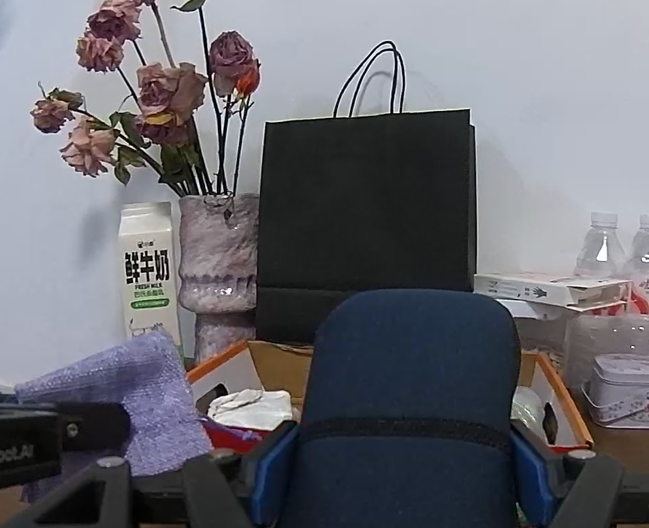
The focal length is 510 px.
The surface at (637, 443) lies at roughly 0.396 m from the camera.
Measured from the camera, the surface at (50, 131) is 0.652 m away.
As far as I can tell, the surface at (565, 508) is 0.067 m from the camera.
From the camera's viewpoint, the farther of the surface at (105, 35) and the surface at (102, 449) is the surface at (105, 35).
Relative to the camera, the surface at (267, 262) sits at a depth of 0.602 m.
Straight-line distance, the surface at (105, 35) to the surface at (267, 262): 0.341 m.
